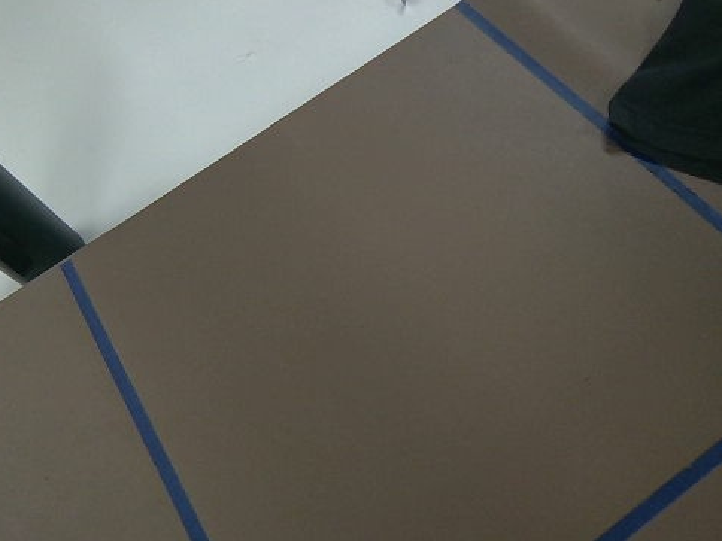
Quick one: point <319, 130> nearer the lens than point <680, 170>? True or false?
False

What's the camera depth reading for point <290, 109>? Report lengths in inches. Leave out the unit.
28.7

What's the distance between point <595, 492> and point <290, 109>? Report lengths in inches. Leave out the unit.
19.1

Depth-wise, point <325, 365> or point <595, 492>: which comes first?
point <595, 492>

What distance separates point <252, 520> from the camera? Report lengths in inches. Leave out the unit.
17.6

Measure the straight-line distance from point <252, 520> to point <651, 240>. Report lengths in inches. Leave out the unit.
12.9

